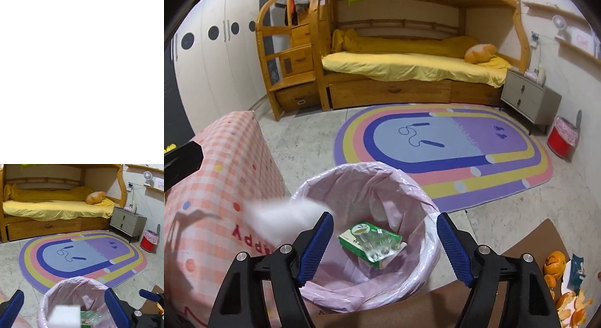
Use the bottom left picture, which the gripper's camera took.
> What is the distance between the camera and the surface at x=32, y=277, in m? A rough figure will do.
The depth is 0.69 m.
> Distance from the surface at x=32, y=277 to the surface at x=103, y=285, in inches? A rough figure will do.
Just about 21 in.
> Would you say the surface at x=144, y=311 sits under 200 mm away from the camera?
no
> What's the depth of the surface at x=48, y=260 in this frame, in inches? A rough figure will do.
The depth is 35 in.
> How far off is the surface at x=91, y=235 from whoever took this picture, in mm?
1505 mm from the camera.
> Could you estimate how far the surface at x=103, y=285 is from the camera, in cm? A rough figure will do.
That's 39 cm.
